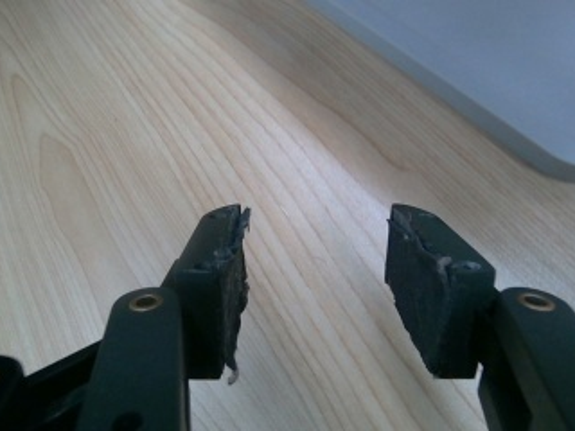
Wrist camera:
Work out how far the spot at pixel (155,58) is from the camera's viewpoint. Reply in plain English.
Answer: Roughly 21.4 cm from the viewpoint.
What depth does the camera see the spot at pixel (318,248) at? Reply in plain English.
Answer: That's 15.4 cm.
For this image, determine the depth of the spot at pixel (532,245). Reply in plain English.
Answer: Roughly 13.5 cm.
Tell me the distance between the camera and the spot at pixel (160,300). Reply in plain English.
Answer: The spot at pixel (160,300) sits about 7.1 cm away.
